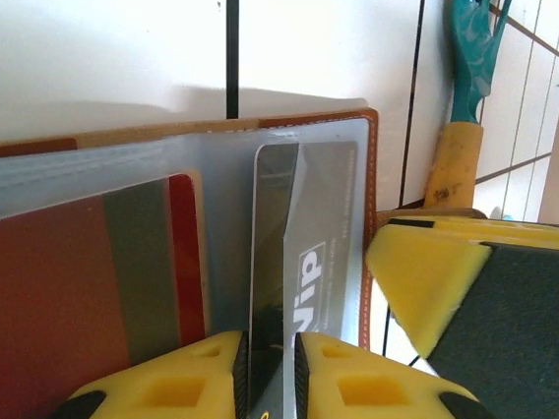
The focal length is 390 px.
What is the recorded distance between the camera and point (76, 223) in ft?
0.203

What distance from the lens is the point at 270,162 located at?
90 mm

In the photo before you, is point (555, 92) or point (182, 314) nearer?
point (182, 314)

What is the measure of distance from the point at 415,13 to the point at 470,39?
0.043 meters

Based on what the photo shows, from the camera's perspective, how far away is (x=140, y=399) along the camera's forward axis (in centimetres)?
6.3

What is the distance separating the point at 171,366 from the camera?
0.072 meters

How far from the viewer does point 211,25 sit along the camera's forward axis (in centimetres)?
8.5

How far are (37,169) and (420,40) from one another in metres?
0.153

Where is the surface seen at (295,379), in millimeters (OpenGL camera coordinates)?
(4, -40, -93)

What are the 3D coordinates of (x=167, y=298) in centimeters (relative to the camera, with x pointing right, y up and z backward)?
(-2.2, -1.8, -7.7)

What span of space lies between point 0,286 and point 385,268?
4.03 inches

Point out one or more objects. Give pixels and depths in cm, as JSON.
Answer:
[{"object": "teal garden fork", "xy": [469, 38], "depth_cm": 17.8}, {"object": "grey card", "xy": [322, 225], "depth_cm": 11.5}, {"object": "red card", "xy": [51, 294], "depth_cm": 6.0}]

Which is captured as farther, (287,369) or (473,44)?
(473,44)

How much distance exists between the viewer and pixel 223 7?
0.285 ft

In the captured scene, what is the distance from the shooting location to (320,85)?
118 mm

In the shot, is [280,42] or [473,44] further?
[473,44]

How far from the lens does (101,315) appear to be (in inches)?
2.62

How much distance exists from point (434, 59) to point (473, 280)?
0.370 ft
